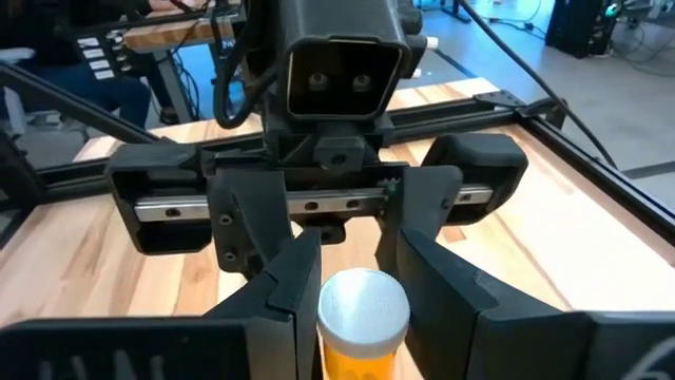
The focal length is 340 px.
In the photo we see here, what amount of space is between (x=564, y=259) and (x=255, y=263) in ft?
1.066

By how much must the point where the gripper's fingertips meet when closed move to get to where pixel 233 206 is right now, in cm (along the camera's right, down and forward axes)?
(-4.9, -1.3, 2.0)

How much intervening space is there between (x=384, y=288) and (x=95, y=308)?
14.19 inches

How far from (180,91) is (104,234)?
3.904ft

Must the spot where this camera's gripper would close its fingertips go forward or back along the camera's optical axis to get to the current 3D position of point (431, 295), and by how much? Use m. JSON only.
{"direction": "back", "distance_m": 0.029}

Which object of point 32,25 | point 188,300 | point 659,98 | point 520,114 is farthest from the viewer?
point 659,98

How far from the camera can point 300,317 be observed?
6.3 cm

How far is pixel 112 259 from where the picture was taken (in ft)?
1.269

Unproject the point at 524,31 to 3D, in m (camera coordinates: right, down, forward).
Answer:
(1.941, -1.635, 3.492)

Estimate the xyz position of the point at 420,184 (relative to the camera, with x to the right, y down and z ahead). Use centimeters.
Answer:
(3.4, -0.3, 14.0)

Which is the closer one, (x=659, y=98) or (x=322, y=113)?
(x=322, y=113)

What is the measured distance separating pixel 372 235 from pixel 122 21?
1.564 metres

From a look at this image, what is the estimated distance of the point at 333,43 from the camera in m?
0.116

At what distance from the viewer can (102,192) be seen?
19.12 inches

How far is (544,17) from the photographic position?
11.570 feet

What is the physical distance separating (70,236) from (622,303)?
1.942ft

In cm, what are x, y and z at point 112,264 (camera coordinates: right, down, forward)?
(-24.9, 8.2, 38.1)

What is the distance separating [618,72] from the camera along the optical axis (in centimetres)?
253.2

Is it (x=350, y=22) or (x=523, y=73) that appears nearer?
(x=350, y=22)

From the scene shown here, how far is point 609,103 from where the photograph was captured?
218.5 centimetres

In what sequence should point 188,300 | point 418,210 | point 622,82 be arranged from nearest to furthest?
point 418,210 → point 188,300 → point 622,82

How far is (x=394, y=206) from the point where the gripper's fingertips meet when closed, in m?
0.038

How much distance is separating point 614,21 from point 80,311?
147.74 inches

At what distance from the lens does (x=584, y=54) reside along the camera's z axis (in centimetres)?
283.4

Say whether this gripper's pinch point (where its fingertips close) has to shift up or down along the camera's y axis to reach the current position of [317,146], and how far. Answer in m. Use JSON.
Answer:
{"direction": "up", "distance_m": 0.037}

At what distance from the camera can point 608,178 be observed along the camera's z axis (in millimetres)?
397
